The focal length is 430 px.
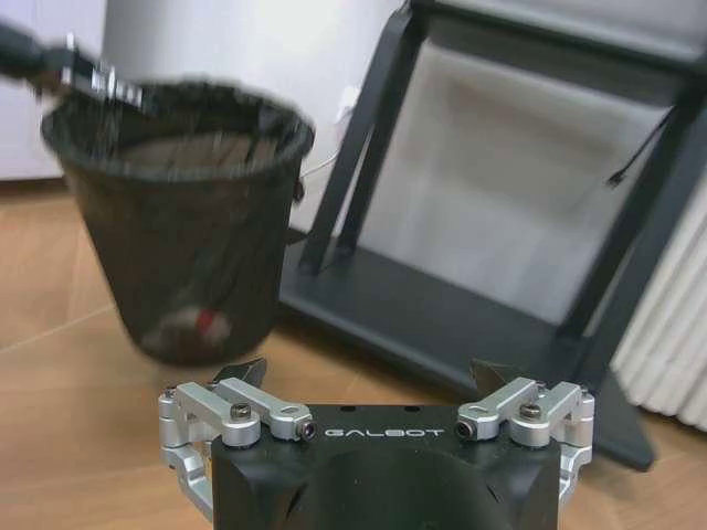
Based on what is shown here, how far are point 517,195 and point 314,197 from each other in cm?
48.2

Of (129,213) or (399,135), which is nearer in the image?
(129,213)

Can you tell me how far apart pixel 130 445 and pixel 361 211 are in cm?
64.6

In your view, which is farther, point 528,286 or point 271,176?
point 528,286

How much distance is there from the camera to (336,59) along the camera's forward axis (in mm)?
1001

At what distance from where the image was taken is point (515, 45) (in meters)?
0.686

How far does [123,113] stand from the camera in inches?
17.97

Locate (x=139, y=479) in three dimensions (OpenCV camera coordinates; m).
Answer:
(-0.212, 0.215, 0.436)

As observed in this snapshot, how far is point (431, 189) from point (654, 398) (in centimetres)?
62.1

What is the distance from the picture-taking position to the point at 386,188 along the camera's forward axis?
1037mm

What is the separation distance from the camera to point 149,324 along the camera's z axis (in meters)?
0.443

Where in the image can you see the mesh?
(207,322)

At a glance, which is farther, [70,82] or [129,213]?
[70,82]

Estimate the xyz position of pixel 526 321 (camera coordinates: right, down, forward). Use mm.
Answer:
(381, 113, 920)

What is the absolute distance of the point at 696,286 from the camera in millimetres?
774

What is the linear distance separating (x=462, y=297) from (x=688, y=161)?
45.7 cm

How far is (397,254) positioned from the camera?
106.9 centimetres

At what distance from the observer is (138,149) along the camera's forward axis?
1.586 feet
